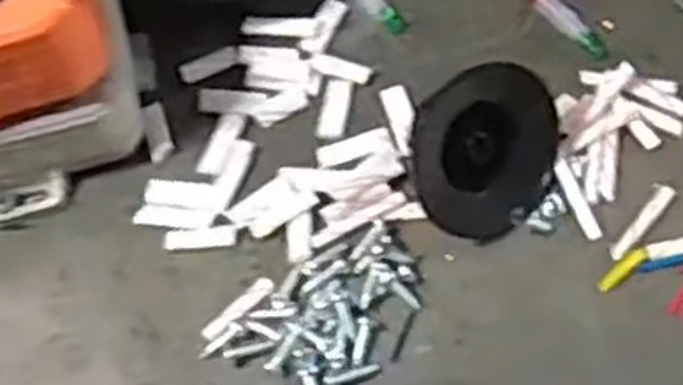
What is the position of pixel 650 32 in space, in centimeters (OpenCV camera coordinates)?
(9.7, -5.1, 32.4)

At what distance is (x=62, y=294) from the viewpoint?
0.311 meters

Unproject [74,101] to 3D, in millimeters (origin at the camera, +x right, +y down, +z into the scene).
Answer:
(-72, -25, 302)

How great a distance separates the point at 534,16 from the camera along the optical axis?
330mm

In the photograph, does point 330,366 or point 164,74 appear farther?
point 164,74

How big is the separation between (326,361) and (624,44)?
13.5cm

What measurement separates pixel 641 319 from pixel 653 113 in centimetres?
6.5

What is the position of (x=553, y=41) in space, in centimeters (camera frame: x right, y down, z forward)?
(6.7, -4.8, 32.7)

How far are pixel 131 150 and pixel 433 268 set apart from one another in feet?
0.316

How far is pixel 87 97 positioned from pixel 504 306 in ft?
0.422

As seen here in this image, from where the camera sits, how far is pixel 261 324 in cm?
29.5

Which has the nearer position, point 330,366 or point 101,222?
point 330,366

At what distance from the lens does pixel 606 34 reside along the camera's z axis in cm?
32.4

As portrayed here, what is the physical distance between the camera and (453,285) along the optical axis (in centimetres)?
29.5

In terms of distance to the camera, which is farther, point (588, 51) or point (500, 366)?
point (588, 51)

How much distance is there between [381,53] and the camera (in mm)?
334

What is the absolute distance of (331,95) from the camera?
327mm

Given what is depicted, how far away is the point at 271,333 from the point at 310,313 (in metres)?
0.011

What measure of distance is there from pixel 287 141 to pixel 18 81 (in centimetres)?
7.7

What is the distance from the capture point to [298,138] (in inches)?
12.63

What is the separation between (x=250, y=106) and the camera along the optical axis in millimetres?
328
